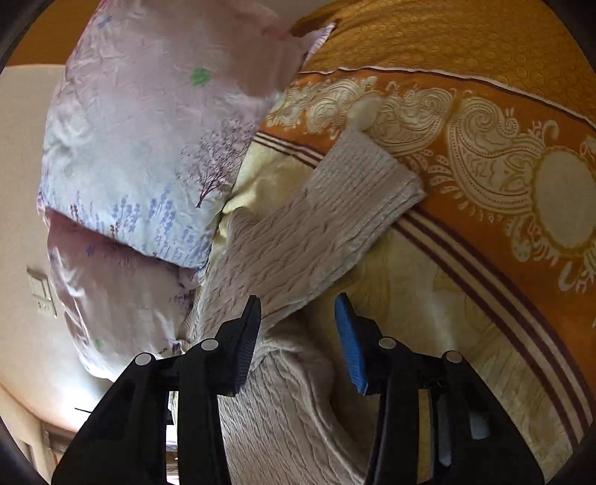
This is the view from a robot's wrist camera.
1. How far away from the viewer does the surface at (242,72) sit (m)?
The depth is 0.210 meters.
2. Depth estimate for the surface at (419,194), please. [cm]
9.9 centimeters.
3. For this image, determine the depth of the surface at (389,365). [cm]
Roughly 6.5 centimeters.
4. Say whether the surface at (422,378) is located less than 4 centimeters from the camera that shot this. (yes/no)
no
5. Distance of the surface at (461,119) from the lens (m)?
0.085 meters from the camera.
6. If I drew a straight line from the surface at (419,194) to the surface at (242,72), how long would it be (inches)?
About 9.5 inches apart.
